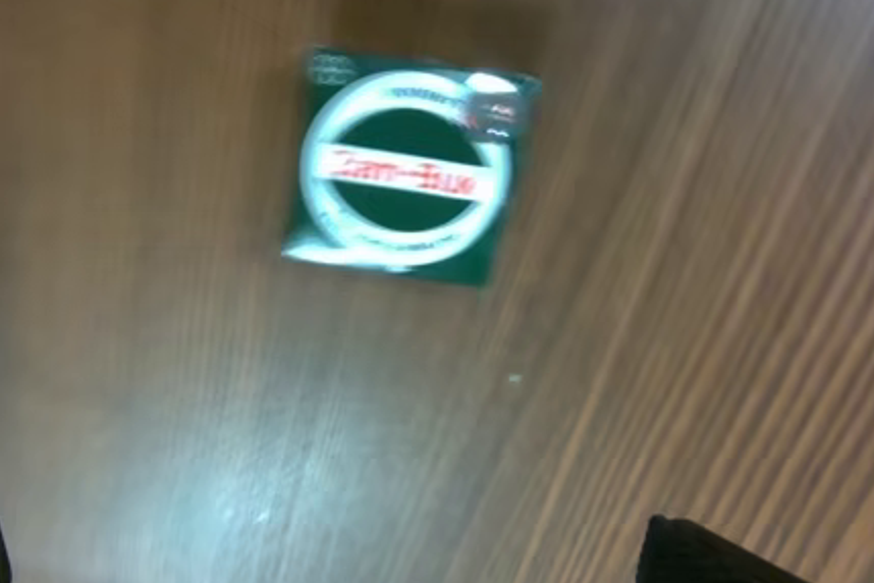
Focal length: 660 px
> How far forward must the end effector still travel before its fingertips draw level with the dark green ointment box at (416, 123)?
11.7 centimeters
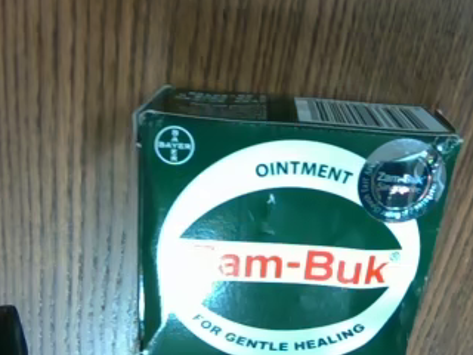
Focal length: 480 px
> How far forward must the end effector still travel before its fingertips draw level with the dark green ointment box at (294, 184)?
1.4 centimeters
